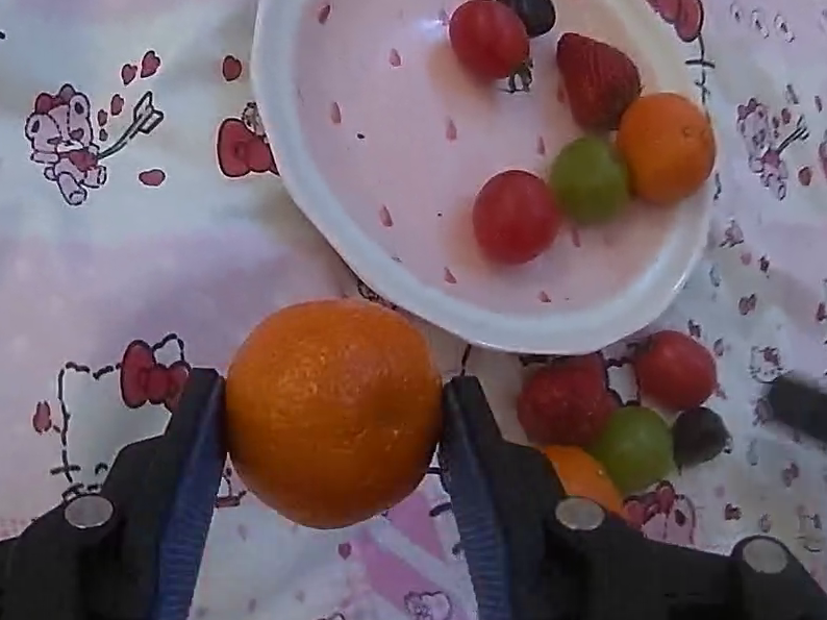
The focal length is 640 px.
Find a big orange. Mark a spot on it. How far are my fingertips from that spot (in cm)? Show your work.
Where the fingertips would meet: at (330, 396), depth ≈ 13.1 cm
Big orange: at (333, 413), depth ≈ 10.2 cm
Forward = object depth - fingertip depth = 10.2 - 13.1 = -2.9 cm
Right of the fingertips ≈ 0.1 cm
Down from the fingertips ≈ -0.5 cm
Total distance = √(forward² + right² + down²) = √((-2.9)² + 0.1² + (-0.5)²) = 2.9 cm
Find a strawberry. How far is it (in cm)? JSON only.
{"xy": [597, 79], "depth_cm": 24.5}
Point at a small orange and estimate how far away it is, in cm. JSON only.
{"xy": [583, 470], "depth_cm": 17.7}
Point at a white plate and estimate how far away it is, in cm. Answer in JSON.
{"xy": [295, 145], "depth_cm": 20.5}
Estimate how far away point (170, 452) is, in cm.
9.0
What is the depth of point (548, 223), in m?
0.221
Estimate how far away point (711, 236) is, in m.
0.251
